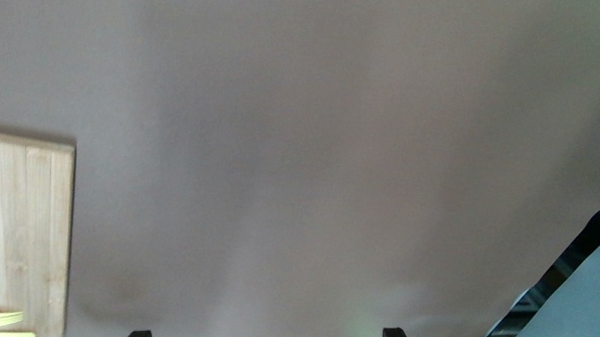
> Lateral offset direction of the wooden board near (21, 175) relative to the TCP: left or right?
left
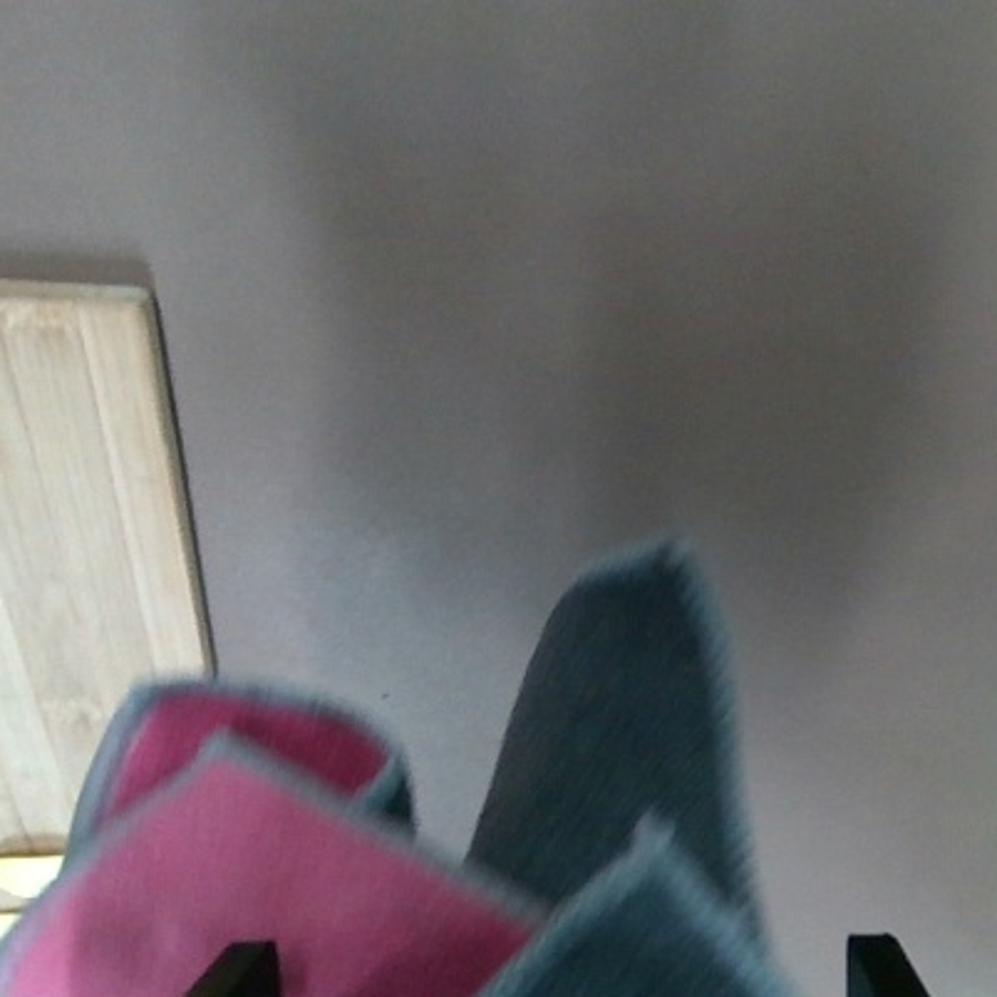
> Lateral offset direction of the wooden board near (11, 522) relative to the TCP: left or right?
left
